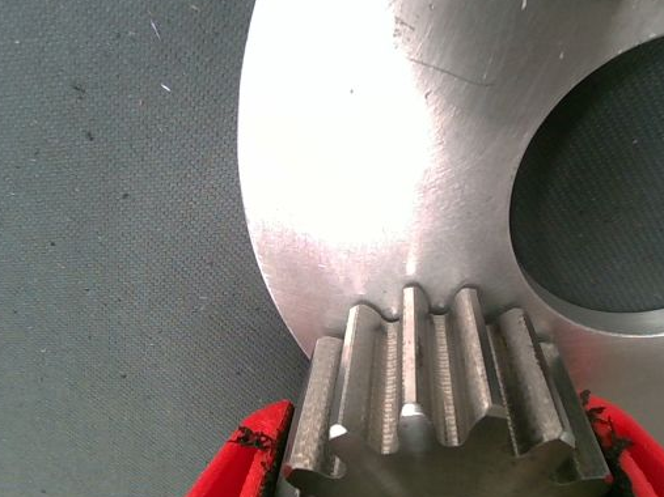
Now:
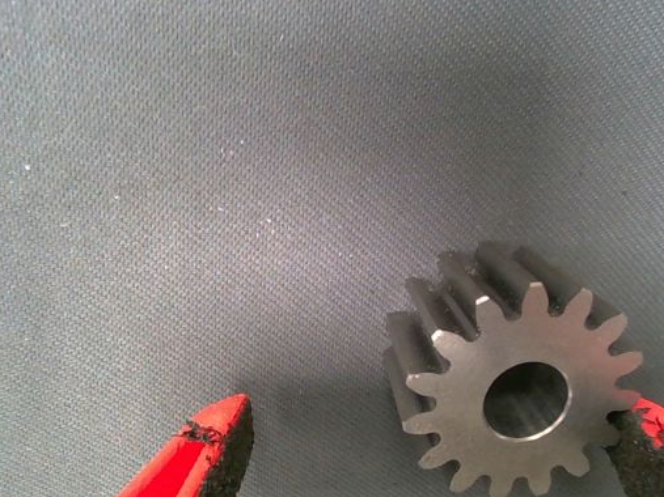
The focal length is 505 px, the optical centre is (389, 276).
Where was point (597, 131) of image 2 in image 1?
out of view
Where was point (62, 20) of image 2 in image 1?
out of view
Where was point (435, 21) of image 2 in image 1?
out of view
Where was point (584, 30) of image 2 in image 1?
out of view
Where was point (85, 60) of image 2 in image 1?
out of view
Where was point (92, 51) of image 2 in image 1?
out of view
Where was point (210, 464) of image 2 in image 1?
on the gripper
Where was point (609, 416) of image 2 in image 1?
on the gripper
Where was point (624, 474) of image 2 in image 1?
on the gripper
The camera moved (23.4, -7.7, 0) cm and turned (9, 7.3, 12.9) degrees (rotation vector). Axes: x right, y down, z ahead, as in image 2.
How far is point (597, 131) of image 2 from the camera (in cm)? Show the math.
Match in image 1: out of view, so can't triangulate
Depth ≈ 9.9 cm
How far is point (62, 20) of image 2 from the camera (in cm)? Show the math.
Match in image 1: out of view, so can't triangulate
Depth ≈ 8.0 cm
